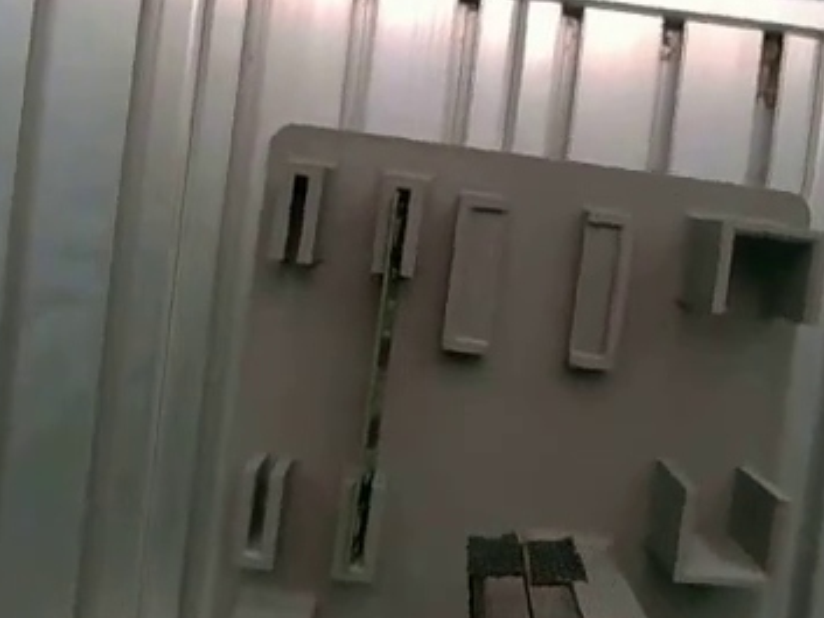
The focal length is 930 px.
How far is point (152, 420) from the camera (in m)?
0.352
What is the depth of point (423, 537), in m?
0.350
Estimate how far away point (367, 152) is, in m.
0.346
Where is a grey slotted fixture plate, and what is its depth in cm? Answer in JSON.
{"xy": [596, 315], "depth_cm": 34.2}
